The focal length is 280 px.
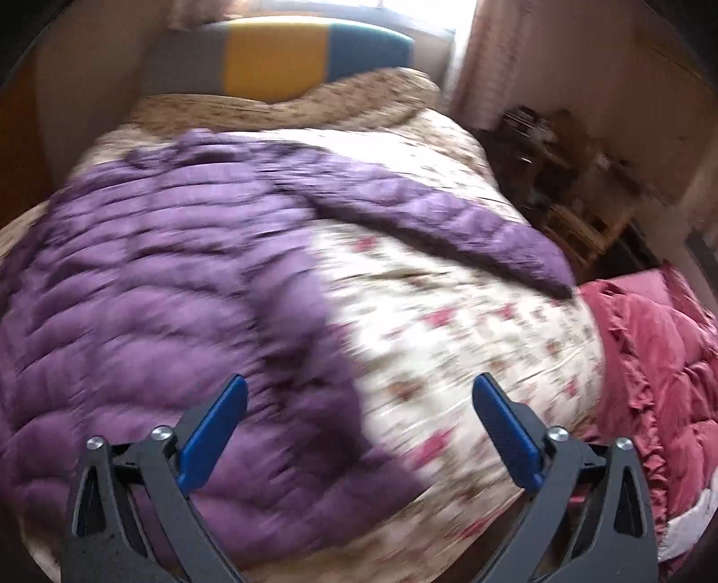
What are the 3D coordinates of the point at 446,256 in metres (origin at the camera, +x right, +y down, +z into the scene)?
(0.108, -0.054, 0.323)

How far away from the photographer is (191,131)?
14.57 inches

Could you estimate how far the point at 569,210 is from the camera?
1130 mm

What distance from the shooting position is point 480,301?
0.934 feet

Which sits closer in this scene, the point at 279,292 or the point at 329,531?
the point at 329,531

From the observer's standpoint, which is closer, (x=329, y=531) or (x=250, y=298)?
(x=329, y=531)

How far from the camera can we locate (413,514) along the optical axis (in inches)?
6.30

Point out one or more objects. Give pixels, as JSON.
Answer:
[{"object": "pink ruffled quilt", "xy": [660, 358]}]

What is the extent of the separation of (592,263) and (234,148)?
153.0 centimetres

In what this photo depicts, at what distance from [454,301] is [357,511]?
0.729 feet

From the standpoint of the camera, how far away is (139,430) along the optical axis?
0.392ft

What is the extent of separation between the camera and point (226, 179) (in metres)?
0.331

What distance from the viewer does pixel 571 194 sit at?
3.834 feet

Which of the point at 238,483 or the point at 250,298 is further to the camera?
the point at 250,298

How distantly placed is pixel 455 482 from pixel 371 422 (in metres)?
0.088

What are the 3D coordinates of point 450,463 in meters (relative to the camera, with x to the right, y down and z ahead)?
(0.071, 0.126, 0.177)

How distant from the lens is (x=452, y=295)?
0.928 feet

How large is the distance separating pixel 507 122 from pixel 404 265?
154.3 cm
